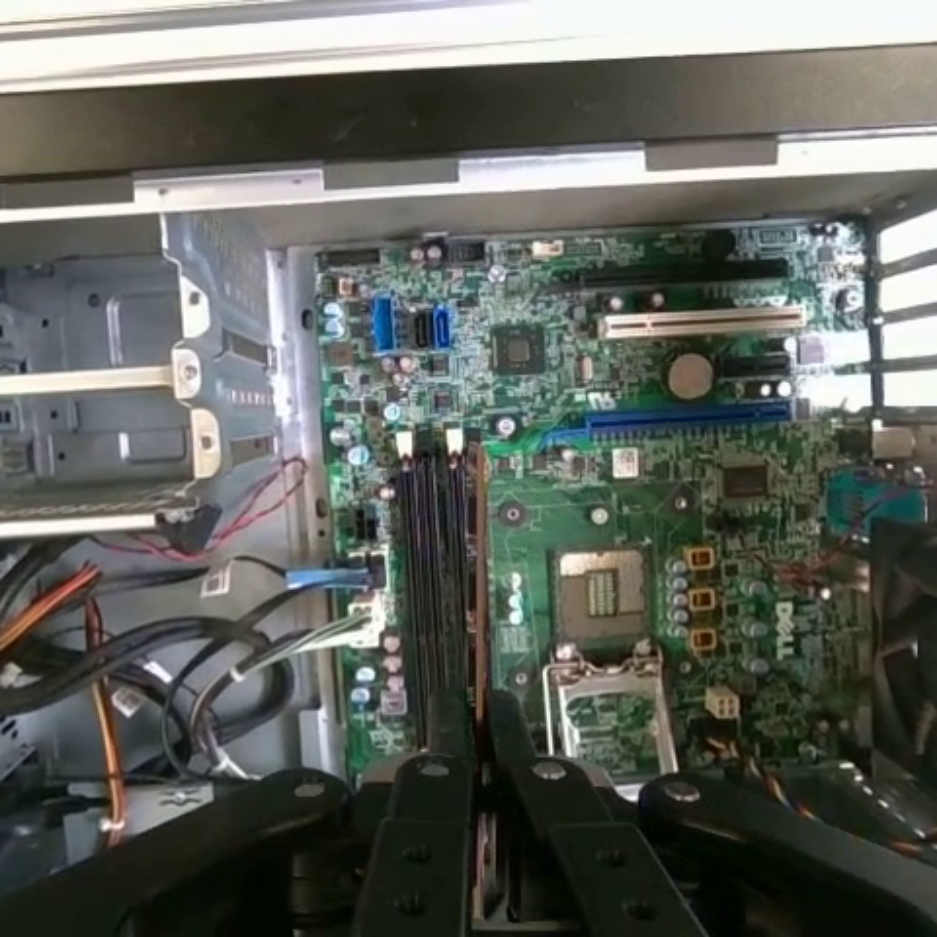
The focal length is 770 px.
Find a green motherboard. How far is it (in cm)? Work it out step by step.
Pixel: (623, 375)
Edge pixels: (333, 519), (824, 497)
Size in pixels = √((824 - 333)² + (519 - 497)²) = 491 px
True size ≈ 22.1 cm
Depth = focal length · true size / size in pixels = 770 · 22.1 / 491 = 34.7 cm
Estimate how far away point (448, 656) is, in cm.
33.8
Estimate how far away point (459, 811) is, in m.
0.10
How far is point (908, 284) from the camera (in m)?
0.32
